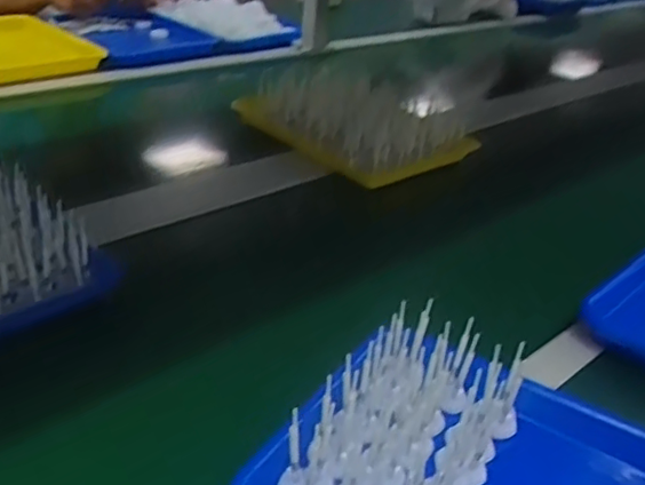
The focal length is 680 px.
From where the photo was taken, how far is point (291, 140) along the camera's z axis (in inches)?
38.63

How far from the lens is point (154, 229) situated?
1.12 m

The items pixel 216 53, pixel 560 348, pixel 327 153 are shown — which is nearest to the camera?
pixel 560 348

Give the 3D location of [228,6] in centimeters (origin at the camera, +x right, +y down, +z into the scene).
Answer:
(-20.6, -51.5, 148.1)

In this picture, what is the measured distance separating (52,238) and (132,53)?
33.50 inches

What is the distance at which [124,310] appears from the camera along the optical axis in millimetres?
1167

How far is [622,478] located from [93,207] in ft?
2.85

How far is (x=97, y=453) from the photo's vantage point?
1.10 metres

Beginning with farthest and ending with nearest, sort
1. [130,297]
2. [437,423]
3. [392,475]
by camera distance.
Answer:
[130,297], [437,423], [392,475]

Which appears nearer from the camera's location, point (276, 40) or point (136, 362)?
point (136, 362)

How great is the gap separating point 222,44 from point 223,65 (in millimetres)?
44

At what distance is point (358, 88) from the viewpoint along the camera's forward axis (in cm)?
103.3

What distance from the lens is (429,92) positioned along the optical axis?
1.89 metres

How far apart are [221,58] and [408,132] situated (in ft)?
1.92

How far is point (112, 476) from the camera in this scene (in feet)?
3.72

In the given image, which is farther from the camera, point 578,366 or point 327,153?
point 327,153

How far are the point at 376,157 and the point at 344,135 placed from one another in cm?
6.5

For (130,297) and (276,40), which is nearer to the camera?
(130,297)

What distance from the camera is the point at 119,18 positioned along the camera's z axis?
1.45m

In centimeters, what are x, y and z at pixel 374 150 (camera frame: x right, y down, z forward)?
(7.0, -12.4, 91.5)

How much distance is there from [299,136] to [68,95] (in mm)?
474

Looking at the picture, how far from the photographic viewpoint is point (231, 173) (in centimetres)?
107.9

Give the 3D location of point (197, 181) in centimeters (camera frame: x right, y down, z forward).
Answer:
(-20.2, -9.9, 109.6)
